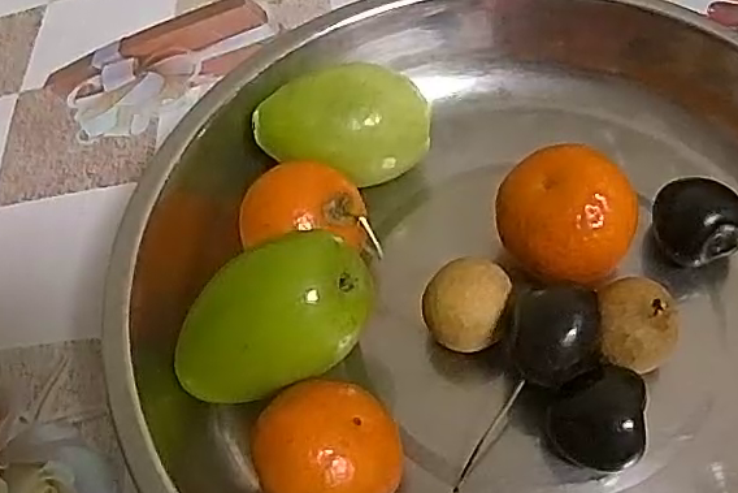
For my lab report, what is the width of the dark plum-like fruit at <551, 350>?
A) 40mm
B) 23mm
B
How far is the dark glossy fruit at <695, 221> from where the picture was taken?
A) 215mm
B) 412mm
A
What's the distance to the dark plum-like fruit at <551, 350> from the camera position?
A) 195mm
B) 63mm
C) 111mm
A
For the log: distance between the dark plum-like fruit at <551, 350> and the dark glossy fruit at <695, 221>?
A) 140mm
B) 64mm
B
